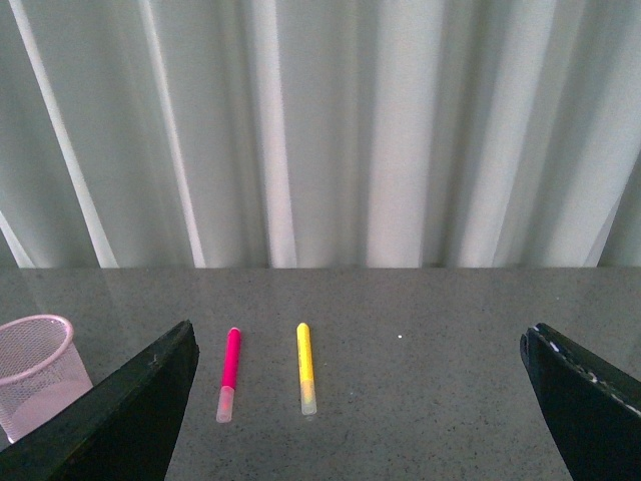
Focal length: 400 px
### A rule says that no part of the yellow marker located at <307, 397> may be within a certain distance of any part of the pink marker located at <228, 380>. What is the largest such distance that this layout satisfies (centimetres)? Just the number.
7

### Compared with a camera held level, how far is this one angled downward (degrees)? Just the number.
28

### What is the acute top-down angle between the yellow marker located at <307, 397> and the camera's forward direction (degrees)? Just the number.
4

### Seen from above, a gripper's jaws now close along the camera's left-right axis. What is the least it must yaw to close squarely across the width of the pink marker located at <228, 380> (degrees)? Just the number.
4

